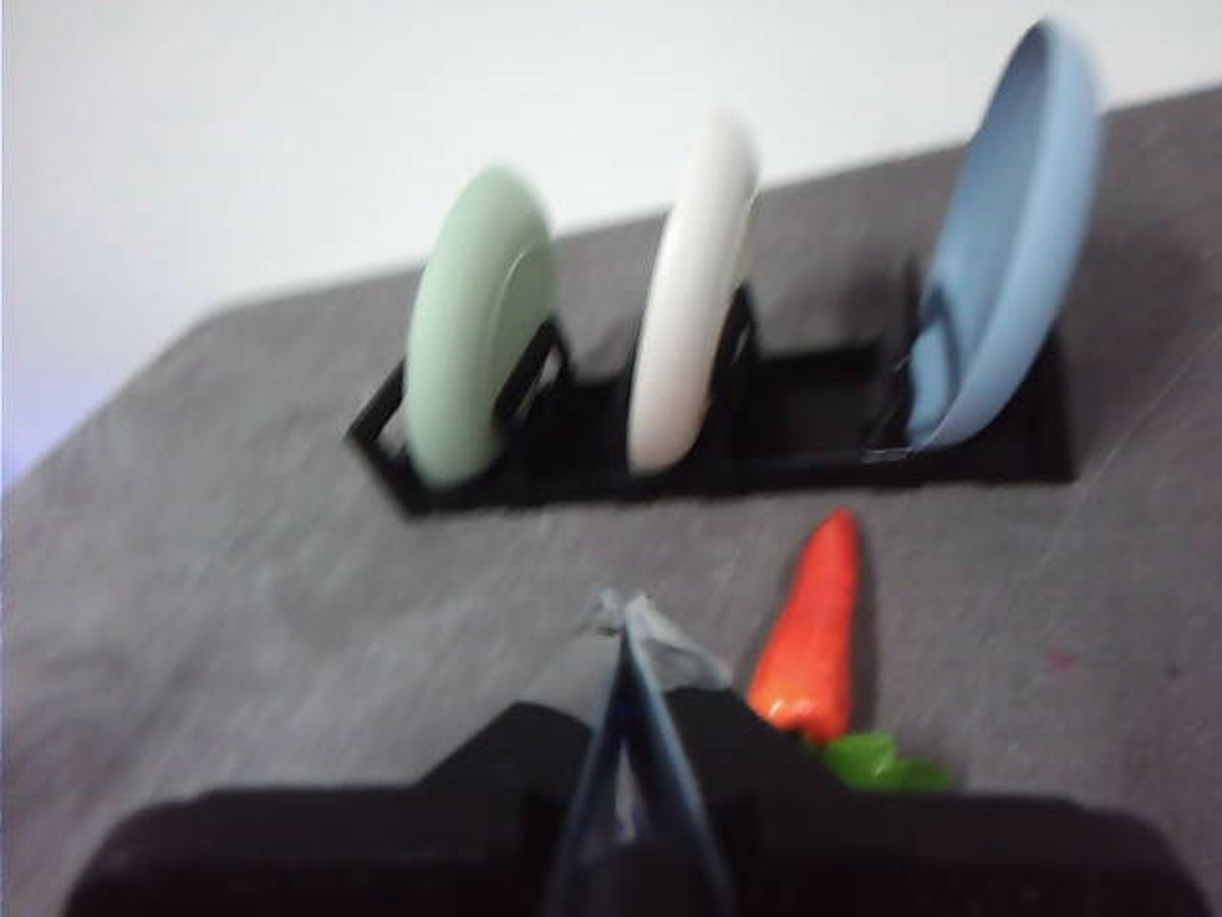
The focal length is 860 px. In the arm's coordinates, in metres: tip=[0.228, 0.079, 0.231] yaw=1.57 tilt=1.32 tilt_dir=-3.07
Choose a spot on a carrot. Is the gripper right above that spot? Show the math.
Carrot: at (814, 629)
Spot straight below the gripper: below the image
Offset right in the image ≈ 0.027 m
Offset up in the image ≈ 0.156 m
Image right, in the arm's axes = (cos(yaw), sin(yaw)) = (cos(1.57), sin(1.57)) = (0.001, 1.000)
Image up, in the arm's axes = (-sin(yaw), cos(yaw)) = (-1.000, 0.001)
Move = offset right × image right + offset up × image up = 0.027 × (0.001, 1.000) + 0.156 × (-1.000, 0.001) = (-0.156, 0.027) m
Goal = tip + move = (0.228, 0.079) + (-0.156, 0.027) = (0.072, 0.106) m
Distance to move = √((-0.156)² + 0.027²) = 0.158 m
Lined up (within 0.02 m)? 0.158 ≥ 0.02, so no
